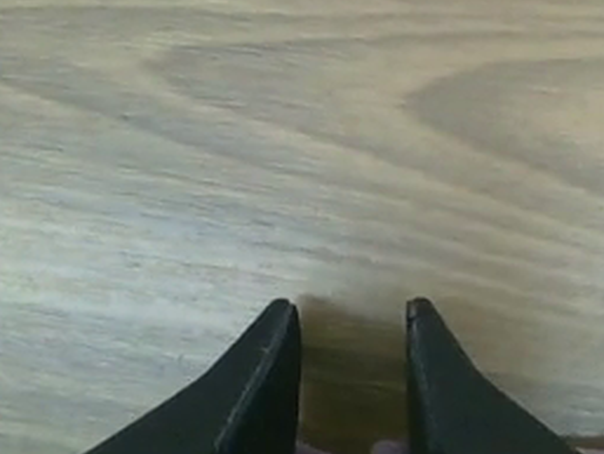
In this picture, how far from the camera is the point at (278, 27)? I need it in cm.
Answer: 15.9 cm
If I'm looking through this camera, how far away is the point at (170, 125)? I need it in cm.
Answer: 16.1 cm
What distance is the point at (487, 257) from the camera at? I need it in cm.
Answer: 15.1 cm
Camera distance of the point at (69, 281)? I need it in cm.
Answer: 16.3 cm
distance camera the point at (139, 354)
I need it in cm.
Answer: 16.0 cm
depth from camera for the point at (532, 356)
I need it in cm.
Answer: 14.9 cm
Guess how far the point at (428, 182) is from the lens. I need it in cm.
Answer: 15.3 cm
